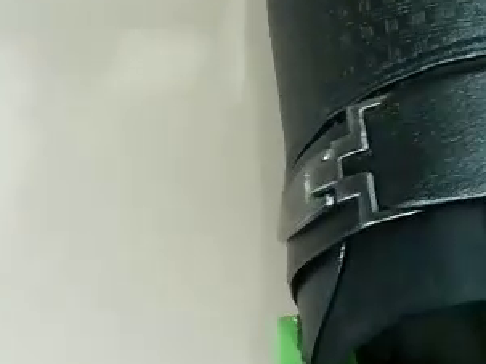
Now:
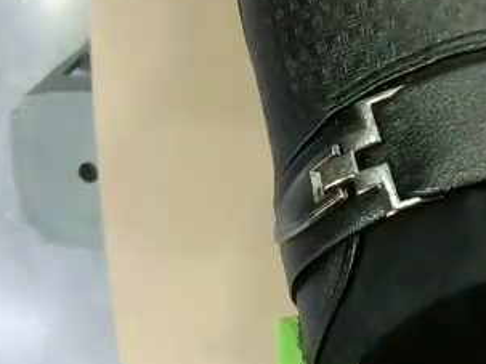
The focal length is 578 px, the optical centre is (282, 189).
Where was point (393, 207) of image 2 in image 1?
moved
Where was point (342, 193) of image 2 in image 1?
moved
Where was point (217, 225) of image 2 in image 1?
[154, 277]
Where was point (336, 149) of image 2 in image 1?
moved
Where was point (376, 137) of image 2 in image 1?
moved
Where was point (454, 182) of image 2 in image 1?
moved
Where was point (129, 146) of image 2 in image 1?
out of view
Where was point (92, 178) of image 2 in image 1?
out of view
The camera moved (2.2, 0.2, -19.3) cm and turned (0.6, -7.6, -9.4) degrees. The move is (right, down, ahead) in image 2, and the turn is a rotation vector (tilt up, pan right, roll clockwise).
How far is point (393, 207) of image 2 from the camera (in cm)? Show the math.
Match in image 1: it moved, so can't triangulate
Depth by eye ≈ 9.4 cm
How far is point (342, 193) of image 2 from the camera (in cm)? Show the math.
Match in image 1: it moved, so can't triangulate
Depth by eye ≈ 9.9 cm
